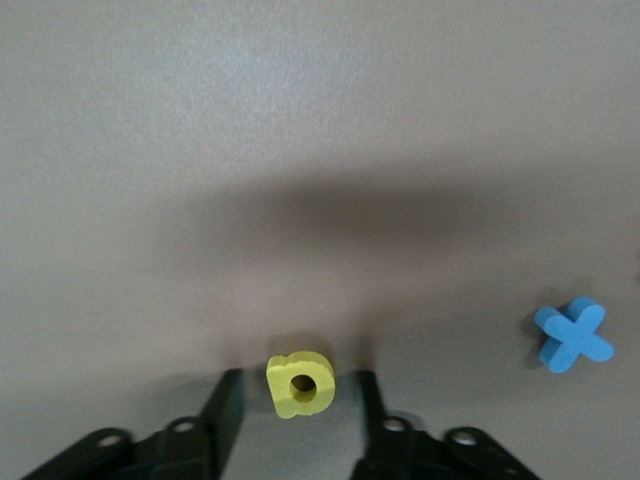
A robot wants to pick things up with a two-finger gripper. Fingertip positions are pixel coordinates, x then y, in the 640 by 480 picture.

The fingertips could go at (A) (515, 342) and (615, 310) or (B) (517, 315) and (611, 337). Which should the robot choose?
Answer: A

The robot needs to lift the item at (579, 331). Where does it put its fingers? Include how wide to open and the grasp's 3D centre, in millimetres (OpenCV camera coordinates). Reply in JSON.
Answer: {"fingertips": [[518, 397], [621, 260]], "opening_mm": 66, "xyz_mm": [95, 34, 150]}

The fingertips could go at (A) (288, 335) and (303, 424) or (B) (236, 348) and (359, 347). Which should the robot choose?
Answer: A

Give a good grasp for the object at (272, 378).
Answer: [[243, 386], [362, 374]]

